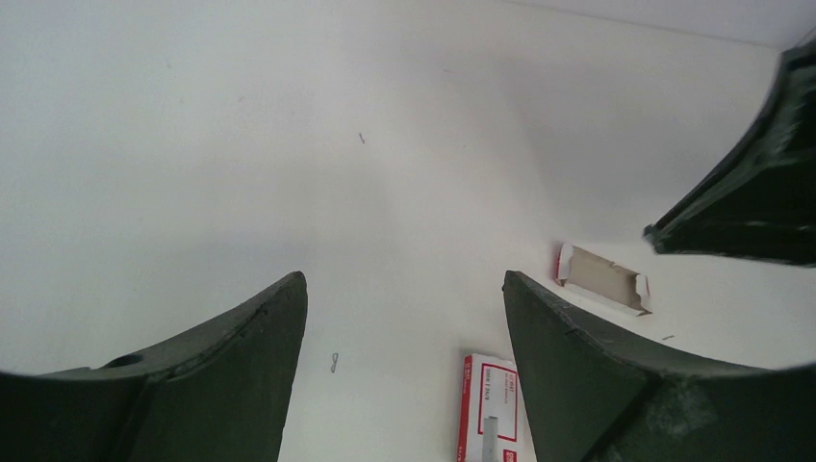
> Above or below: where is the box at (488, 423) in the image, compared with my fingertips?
Below.
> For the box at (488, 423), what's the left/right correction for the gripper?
Right: 5 centimeters.
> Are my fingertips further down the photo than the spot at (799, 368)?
No.
